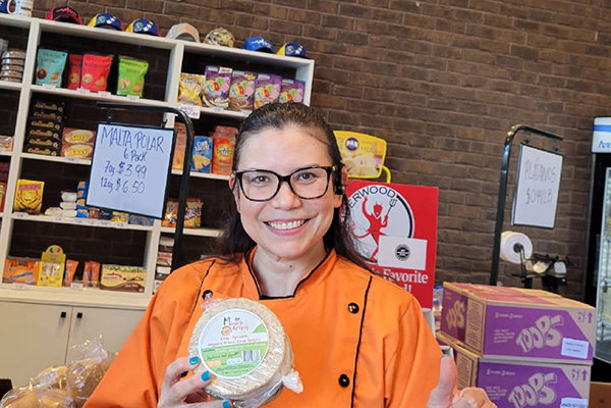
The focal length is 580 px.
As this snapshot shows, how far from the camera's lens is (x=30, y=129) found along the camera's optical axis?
12.5 ft

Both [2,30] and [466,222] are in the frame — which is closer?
[2,30]

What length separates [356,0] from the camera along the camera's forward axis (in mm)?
4586

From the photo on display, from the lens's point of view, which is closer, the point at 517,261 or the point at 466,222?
the point at 517,261

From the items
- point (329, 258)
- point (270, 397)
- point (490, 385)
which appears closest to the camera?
point (270, 397)

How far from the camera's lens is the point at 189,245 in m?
4.30

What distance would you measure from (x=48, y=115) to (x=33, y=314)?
1259 mm

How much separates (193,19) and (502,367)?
3268mm

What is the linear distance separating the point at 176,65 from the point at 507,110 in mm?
2741

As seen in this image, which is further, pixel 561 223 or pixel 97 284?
pixel 561 223

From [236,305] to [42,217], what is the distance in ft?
9.77

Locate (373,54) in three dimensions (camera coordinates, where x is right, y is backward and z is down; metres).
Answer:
(0.54, -4.63, -1.18)

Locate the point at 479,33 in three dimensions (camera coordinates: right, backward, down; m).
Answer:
(1.43, -4.82, -1.41)

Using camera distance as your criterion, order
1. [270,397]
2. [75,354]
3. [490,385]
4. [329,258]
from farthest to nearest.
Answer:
[490,385], [75,354], [329,258], [270,397]

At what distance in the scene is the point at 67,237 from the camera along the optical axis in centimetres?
413

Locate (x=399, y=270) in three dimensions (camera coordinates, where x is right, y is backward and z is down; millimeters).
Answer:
(421, -2613, 298)

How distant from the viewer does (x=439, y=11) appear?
4.73m

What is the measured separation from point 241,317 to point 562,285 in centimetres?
419

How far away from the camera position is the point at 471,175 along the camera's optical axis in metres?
4.82

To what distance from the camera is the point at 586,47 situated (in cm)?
504

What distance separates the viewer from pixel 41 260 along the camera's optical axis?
3.80 metres

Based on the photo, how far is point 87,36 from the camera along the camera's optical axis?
13.2ft

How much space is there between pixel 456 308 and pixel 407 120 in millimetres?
2467
